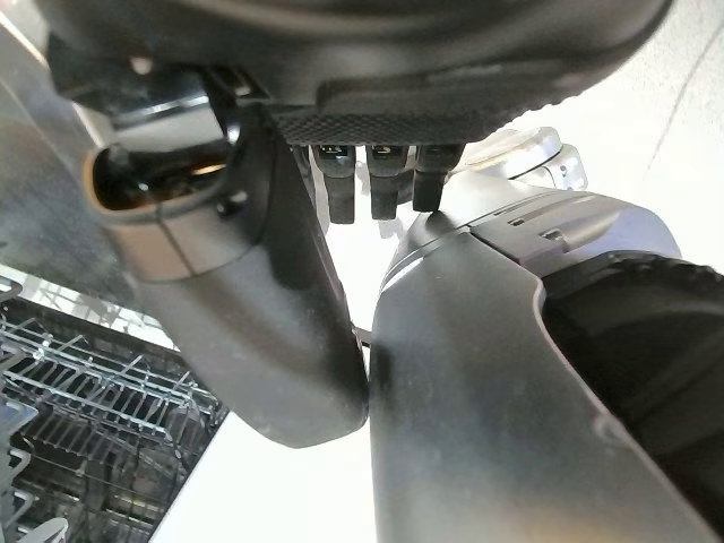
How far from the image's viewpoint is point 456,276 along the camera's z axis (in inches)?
3.57

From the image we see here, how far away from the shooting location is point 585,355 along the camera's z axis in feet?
0.196

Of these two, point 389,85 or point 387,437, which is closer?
point 389,85

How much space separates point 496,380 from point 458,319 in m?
0.018

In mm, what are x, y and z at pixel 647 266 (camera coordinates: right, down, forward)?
(62, -3, 73)

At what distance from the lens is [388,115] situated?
0.211ft

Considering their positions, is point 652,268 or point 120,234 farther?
point 652,268

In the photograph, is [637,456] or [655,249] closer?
[637,456]

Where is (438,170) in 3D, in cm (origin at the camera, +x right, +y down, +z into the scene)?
(2.9, -4.2, 12.9)

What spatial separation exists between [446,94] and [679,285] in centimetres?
5.7

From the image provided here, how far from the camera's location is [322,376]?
7.1 cm

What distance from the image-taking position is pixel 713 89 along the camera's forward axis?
1.971 ft

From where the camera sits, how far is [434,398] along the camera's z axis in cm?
6.6

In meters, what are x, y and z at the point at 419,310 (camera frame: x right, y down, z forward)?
(0.015, 0.007, 0.088)

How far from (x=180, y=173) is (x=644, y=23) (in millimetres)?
66

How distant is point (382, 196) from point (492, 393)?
116 mm

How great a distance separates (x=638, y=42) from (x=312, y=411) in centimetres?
8.4

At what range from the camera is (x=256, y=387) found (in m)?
0.068

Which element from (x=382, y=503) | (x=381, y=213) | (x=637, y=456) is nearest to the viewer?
(x=637, y=456)

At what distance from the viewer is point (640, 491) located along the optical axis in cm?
4.3

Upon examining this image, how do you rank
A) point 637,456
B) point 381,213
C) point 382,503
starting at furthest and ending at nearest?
1. point 381,213
2. point 382,503
3. point 637,456

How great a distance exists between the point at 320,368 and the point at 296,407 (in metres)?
0.012

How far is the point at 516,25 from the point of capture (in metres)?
0.042
